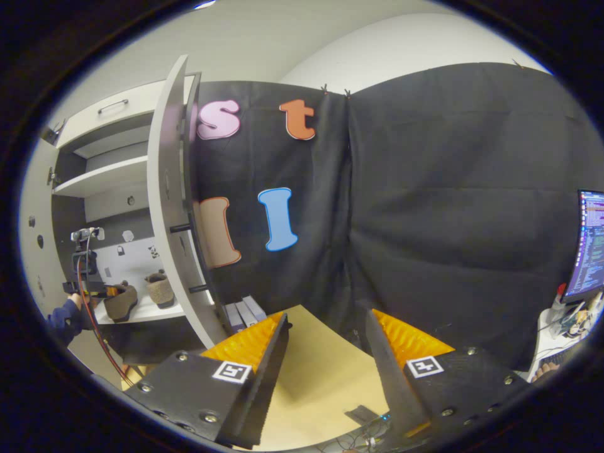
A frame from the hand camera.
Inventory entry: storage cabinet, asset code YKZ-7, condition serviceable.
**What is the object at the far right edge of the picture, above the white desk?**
A computer monitor

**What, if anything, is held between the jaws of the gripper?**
Nothing

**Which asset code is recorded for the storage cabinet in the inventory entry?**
YKZ-7

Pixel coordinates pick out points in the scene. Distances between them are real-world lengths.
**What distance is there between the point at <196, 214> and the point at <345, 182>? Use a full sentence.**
Measured in 3D, the distance from the point at <196, 214> to the point at <345, 182> is 76.3 centimeters.

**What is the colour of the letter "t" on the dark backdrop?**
The letter "t" is orange.

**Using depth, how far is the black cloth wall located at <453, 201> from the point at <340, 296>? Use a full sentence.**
The Euclidean distance from the black cloth wall located at <453, 201> to the point at <340, 296> measures 94.4 centimeters.

